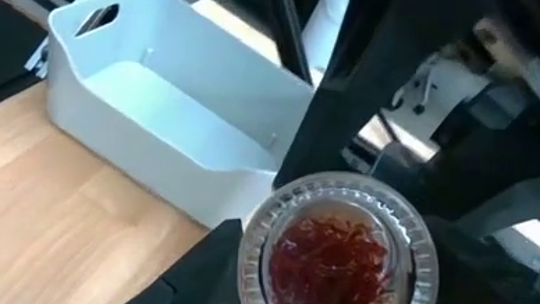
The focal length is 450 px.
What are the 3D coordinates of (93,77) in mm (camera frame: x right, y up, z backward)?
(-149, 63, -384)

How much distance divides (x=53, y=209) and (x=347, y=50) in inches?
9.65

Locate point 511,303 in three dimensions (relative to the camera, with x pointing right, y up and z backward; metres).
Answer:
(0.035, -0.022, -0.063)

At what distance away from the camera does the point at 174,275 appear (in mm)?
74

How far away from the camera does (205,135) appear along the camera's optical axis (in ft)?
1.35

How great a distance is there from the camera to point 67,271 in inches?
10.77

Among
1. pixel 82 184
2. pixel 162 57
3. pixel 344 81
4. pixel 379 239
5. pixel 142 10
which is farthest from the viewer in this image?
pixel 162 57

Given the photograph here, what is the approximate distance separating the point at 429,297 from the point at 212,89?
1.193 ft

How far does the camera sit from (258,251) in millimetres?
86

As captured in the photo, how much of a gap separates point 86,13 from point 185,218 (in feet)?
0.55

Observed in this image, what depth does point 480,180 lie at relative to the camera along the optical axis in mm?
144

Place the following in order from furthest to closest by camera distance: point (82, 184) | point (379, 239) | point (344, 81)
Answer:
point (82, 184) → point (344, 81) → point (379, 239)

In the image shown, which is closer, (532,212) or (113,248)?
(532,212)

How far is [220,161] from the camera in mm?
401

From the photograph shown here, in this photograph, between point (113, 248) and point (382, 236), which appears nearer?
point (382, 236)

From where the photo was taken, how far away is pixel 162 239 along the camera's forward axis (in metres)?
0.32

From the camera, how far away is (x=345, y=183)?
0.286 feet

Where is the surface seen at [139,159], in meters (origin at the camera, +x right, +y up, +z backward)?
(-0.092, -0.006, -0.322)

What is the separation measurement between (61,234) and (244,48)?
21.0cm

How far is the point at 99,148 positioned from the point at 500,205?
27.8 centimetres

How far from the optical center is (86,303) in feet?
0.87

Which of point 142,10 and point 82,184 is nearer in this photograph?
point 82,184

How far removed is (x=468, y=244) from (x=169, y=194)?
27.2cm
